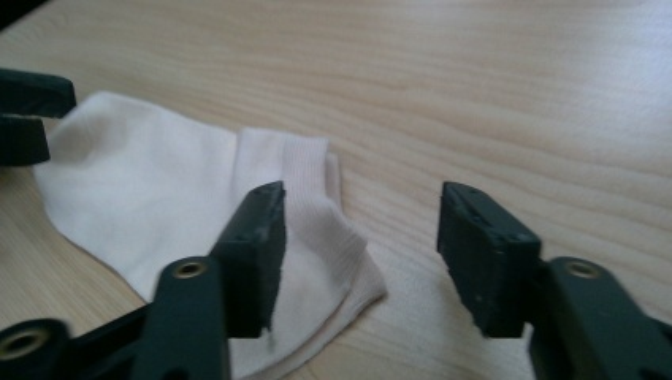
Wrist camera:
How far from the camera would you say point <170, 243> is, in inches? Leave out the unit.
5.5

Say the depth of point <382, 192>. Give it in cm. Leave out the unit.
14.5

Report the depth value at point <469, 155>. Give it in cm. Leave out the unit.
14.5

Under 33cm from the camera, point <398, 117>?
Yes.

